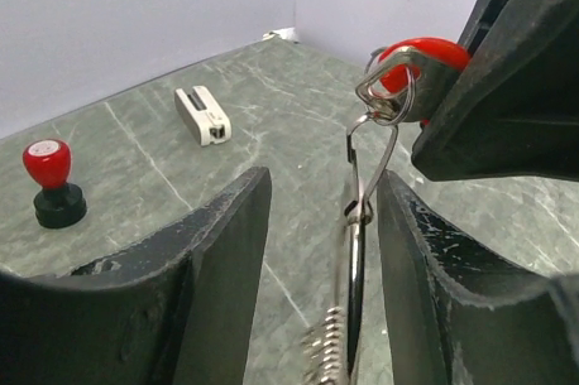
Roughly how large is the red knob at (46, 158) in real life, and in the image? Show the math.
Physical span ≈ 4.2 cm
Edge pixels: (46, 139), (46, 188)
Apparent span = 188 - 139 = 49 px
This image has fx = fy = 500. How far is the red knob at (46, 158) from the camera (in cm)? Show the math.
Depth = focal length * physical span / apparent span = 500 * 4.2 / 49 = 42.9 cm
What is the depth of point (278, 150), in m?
0.57
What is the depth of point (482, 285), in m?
0.07
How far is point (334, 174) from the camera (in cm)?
54.3
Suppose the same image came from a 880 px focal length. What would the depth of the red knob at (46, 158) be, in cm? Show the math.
Depth = focal length * physical span / apparent span = 880 * 4.2 / 49 = 75.4 cm
